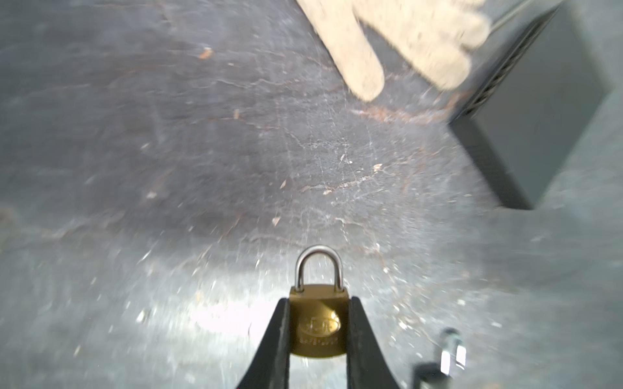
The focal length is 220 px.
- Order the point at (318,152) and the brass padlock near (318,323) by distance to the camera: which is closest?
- Should be the brass padlock near (318,323).
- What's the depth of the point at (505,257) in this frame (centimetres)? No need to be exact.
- It's roughly 22 cm from the lens.
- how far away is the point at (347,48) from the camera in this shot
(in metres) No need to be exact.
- Around 0.16 m.
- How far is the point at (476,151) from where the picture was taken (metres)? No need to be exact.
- Looks like 0.19 m.
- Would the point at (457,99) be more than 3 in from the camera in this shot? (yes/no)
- yes
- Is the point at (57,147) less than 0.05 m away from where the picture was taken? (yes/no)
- no
